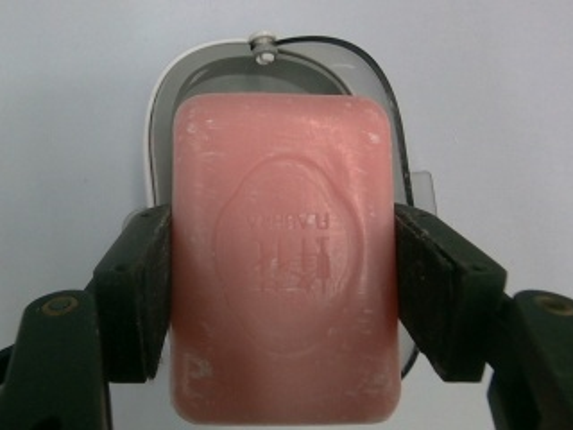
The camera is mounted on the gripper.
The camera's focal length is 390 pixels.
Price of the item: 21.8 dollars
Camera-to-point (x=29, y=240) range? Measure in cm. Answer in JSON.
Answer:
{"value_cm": 15.6}
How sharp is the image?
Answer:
Slightly soft and grainy
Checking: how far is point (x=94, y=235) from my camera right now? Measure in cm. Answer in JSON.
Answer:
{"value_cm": 16.2}
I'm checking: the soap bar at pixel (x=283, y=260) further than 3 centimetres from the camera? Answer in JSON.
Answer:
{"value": true}
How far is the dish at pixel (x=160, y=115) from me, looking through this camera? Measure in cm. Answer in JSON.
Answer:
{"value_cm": 16.8}
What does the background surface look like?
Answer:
It is a plain, pale grey surface.
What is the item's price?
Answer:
The item's price is 21.8 dollars.
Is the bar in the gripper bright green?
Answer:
No, the bar in the gripper is pink.
